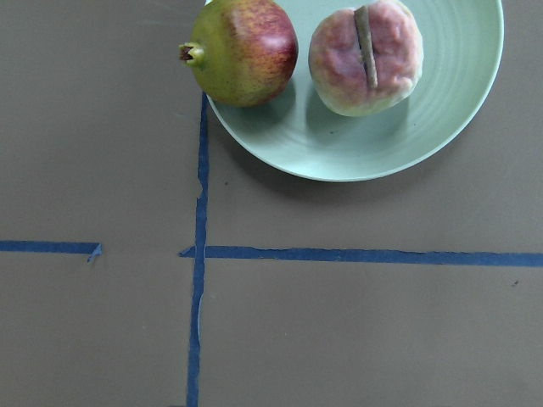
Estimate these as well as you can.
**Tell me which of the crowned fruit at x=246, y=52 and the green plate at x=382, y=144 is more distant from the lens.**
the green plate

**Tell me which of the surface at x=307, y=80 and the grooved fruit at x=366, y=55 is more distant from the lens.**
the surface at x=307, y=80

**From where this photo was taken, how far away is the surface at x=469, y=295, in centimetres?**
29.6cm

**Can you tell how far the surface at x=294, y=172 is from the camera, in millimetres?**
293mm

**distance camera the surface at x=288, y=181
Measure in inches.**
12.8in

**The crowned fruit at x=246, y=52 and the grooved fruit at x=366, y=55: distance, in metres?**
0.077m

